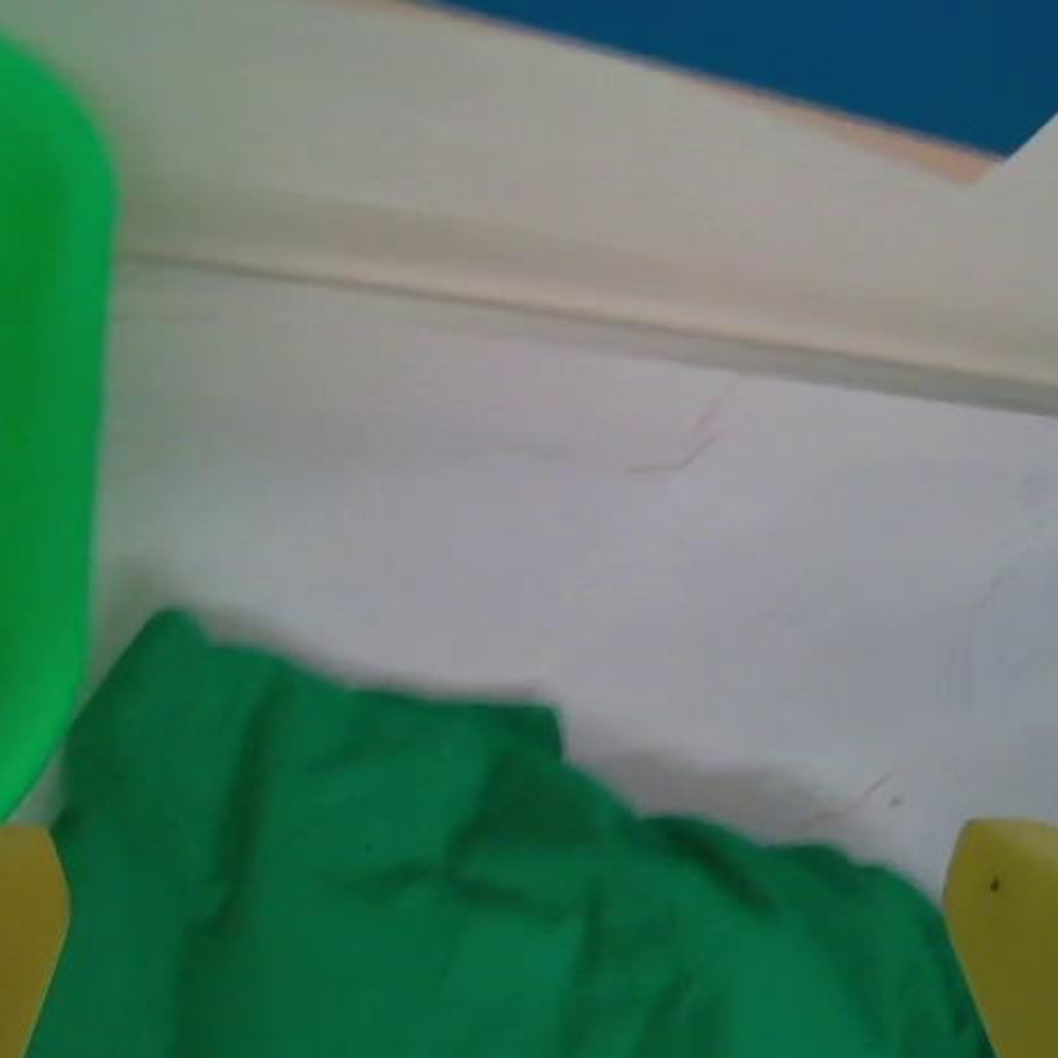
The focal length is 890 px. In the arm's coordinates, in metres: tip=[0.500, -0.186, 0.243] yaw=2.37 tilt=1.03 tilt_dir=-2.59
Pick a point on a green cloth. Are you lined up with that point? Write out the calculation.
Green cloth: at (331, 881)
Going straight down, the gripper lands at: (256, 981)
Error right in the image ≈ 0.019 m
Error up in the image ≈ 0.027 m
Image right, in the arm's axes = (cos(yaw), sin(yaw)) = (cos(2.37), sin(2.37)) = (-0.717, 0.697)
Image up, in the arm's axes = (-sin(yaw), cos(yaw)) = (-0.697, -0.717)
Move = error right × image right + error up × image up = 0.019 × (-0.717, 0.697) + 0.027 × (-0.697, -0.717) = (-0.032, -0.006) m
Target = tip + move = (0.500, -0.186) + (-0.032, -0.006) = (0.468, -0.192) m
Length of the move = √((-0.032)² + (-0.006)²) = 0.033 m
Lined up (within 0.02 m)? 0.033 ≥ 0.02, so no
